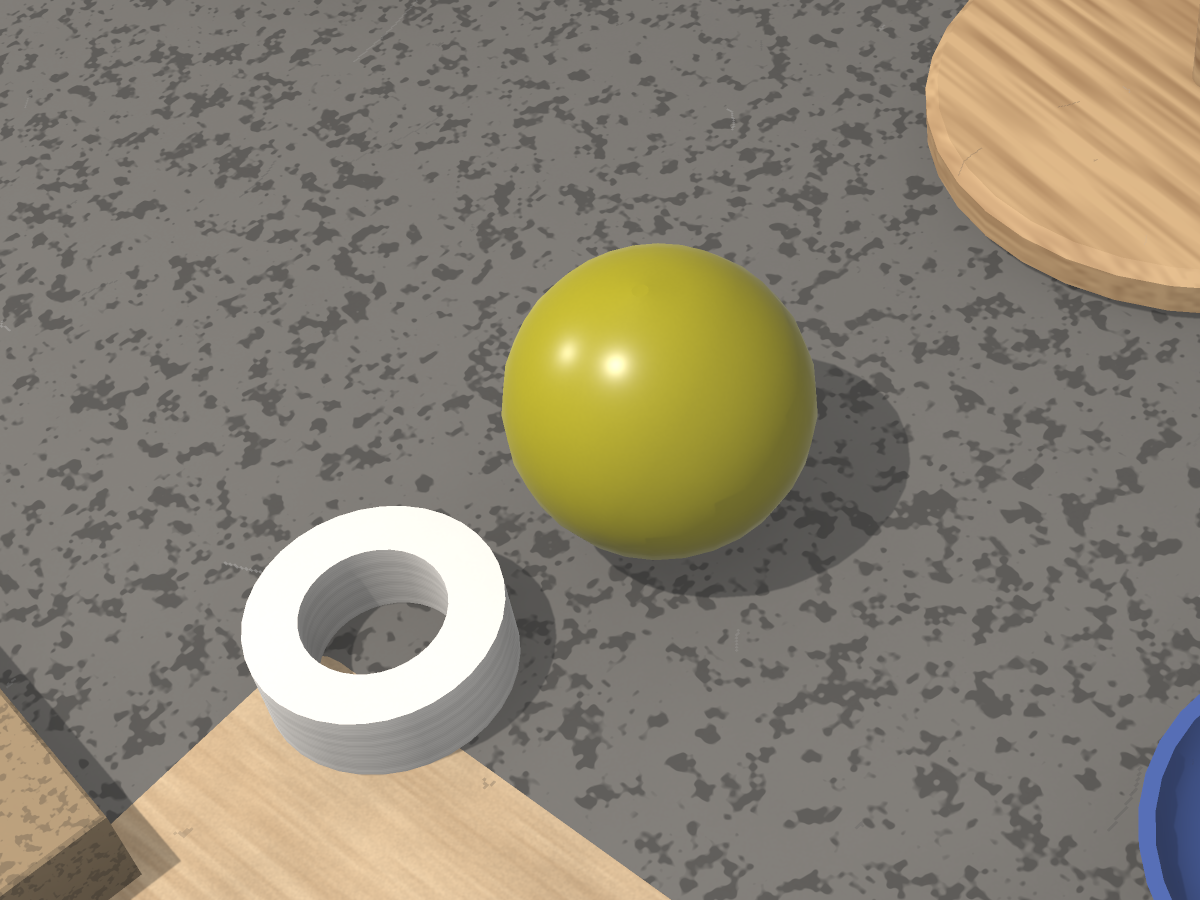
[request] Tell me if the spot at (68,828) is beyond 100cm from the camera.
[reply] No.
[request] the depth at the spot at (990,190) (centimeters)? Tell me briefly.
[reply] Approximately 48.8cm.
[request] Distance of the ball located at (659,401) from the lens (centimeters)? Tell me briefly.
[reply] Depth: 39.8cm.
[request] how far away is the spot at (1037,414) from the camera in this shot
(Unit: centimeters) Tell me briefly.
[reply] Estimated at 45.9cm.
